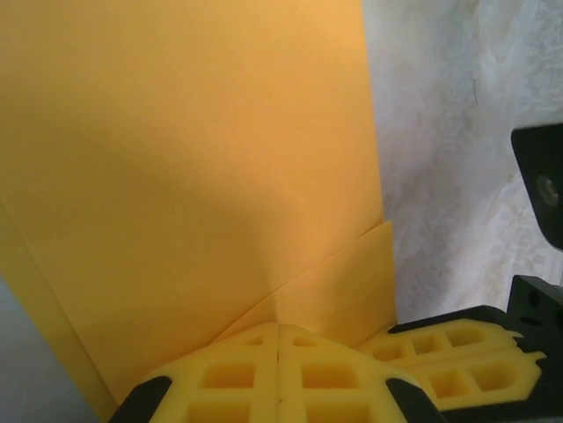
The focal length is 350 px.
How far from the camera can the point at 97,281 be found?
6.3cm

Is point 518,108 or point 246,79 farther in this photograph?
point 518,108

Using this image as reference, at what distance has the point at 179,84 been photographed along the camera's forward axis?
0.07 metres

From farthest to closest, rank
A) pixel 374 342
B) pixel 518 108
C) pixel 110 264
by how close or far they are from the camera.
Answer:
1. pixel 518 108
2. pixel 374 342
3. pixel 110 264

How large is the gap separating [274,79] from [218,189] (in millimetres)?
29

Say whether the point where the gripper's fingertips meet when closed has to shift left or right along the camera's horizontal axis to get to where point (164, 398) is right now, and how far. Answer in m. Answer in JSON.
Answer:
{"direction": "left", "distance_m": 0.020}

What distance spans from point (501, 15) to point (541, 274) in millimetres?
291

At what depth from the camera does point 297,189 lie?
0.305ft

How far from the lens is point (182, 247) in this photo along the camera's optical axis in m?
0.07

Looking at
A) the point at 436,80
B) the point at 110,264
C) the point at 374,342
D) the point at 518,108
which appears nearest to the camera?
the point at 110,264

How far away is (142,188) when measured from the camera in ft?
0.22

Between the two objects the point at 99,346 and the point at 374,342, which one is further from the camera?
the point at 374,342

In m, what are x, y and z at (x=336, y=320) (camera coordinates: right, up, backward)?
(0.020, -0.035, -0.115)

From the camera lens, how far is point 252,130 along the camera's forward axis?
0.261ft

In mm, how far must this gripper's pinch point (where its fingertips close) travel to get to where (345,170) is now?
53

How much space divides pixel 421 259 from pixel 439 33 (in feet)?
0.30

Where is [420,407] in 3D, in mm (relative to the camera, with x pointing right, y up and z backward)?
(23, -31, -56)

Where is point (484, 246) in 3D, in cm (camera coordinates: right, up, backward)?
(12.5, -1.9, -20.7)

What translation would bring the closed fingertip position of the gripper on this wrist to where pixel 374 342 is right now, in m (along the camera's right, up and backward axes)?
(0.031, -0.007, -0.017)

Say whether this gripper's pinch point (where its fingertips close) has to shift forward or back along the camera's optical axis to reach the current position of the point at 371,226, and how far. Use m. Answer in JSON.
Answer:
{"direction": "forward", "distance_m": 0.026}

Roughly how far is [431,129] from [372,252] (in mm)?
56

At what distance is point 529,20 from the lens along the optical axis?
7.44 inches

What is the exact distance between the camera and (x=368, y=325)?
126 millimetres

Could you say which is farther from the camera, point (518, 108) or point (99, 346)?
point (518, 108)

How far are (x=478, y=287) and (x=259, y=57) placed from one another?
8.11 inches

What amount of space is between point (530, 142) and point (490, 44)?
0.281 ft

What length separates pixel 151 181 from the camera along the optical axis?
6.7cm
